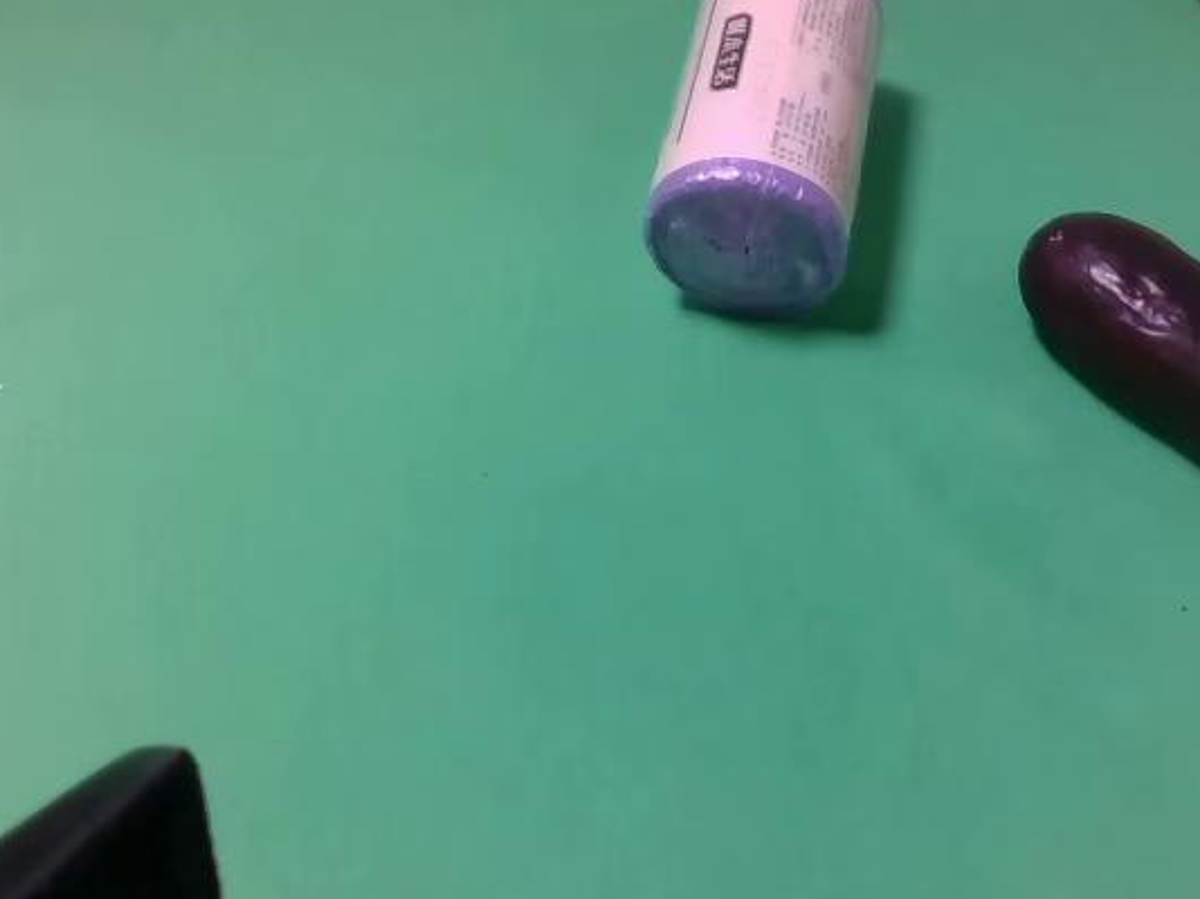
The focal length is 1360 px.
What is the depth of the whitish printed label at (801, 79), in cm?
43.6
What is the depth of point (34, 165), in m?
0.489
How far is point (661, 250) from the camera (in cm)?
42.7
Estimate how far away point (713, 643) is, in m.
0.384
